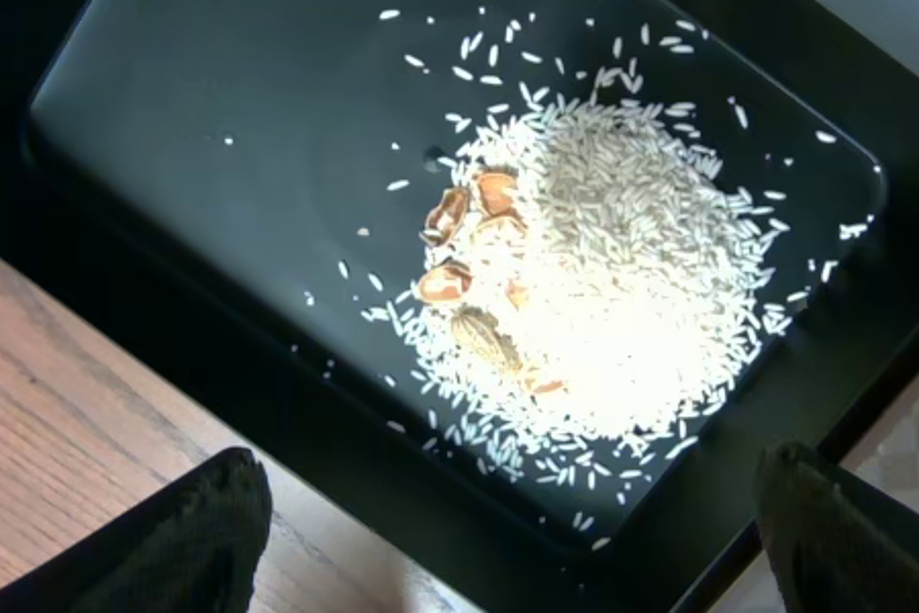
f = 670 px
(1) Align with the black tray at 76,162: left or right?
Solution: My answer: left.
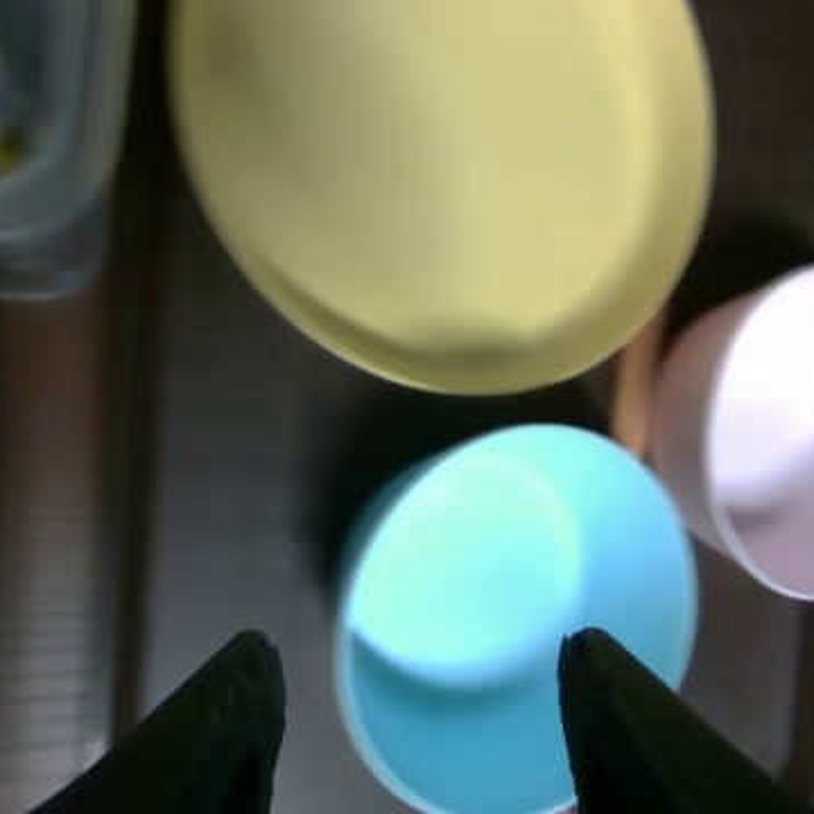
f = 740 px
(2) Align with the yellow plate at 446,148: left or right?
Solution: My answer: right.
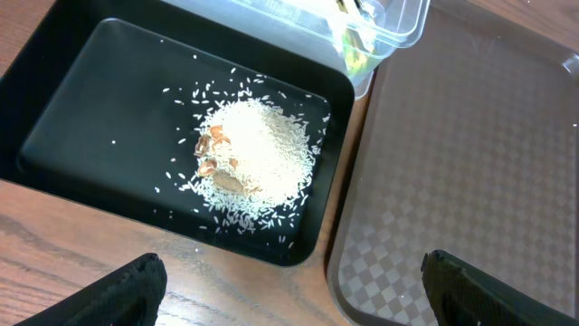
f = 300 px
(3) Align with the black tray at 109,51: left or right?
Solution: My answer: left.
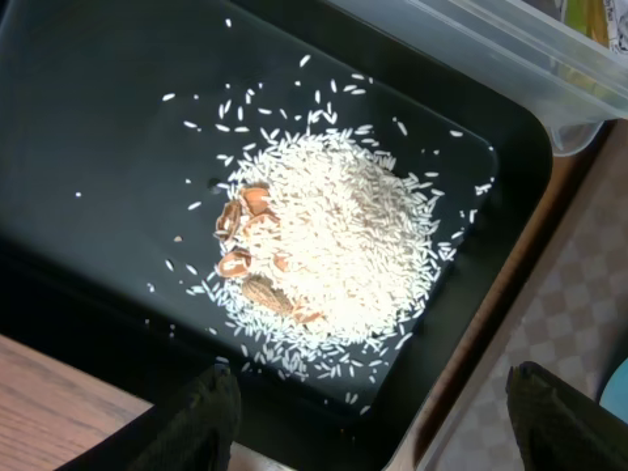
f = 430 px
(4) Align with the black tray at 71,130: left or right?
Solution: My answer: left.
